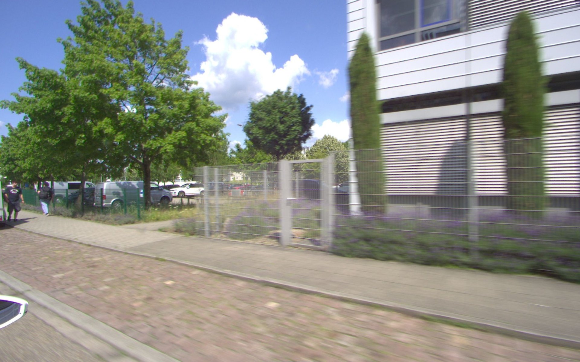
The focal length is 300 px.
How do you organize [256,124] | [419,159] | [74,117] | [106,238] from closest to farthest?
[419,159] < [106,238] < [74,117] < [256,124]

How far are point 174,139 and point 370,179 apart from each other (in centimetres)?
965

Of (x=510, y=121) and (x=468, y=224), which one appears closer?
(x=468, y=224)

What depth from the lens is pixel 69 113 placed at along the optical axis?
1165 centimetres

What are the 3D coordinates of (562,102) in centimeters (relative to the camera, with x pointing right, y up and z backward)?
(570, 170, -622)

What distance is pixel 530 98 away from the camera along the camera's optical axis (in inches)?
208

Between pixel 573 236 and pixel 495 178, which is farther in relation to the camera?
pixel 495 178

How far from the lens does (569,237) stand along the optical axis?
13.4 feet

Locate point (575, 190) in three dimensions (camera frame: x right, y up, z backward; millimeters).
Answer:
(5923, -85, -6157)

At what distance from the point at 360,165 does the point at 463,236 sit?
7.11 ft

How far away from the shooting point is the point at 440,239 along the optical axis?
483cm

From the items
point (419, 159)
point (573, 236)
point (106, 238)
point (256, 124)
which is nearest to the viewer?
point (573, 236)

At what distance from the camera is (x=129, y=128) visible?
13118 mm

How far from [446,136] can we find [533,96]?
2.14m

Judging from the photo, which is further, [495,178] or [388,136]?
[388,136]

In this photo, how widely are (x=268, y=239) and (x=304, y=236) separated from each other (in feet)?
3.05

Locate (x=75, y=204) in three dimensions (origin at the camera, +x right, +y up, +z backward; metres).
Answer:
(-12.28, -1.01, -16.92)

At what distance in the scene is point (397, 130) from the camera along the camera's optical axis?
7.91 m

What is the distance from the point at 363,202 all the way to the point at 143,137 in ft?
44.1

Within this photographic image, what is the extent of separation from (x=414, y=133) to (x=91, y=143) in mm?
13470

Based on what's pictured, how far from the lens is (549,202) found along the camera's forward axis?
5386 millimetres

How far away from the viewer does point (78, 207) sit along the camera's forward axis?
16.3 m

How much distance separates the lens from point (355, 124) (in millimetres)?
5982
